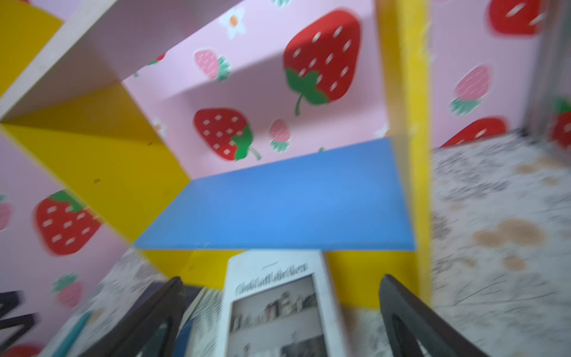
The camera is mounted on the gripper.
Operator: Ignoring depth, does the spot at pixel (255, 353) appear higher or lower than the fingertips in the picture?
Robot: lower
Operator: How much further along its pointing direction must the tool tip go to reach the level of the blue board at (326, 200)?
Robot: 17.0 cm
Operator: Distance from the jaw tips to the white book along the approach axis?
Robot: 10.6 cm
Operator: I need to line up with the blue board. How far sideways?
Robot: right by 6.4 cm
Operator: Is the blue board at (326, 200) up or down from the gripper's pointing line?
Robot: down
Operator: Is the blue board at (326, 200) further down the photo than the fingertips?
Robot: no
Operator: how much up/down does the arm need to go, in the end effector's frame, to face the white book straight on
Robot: down by 20.5 cm
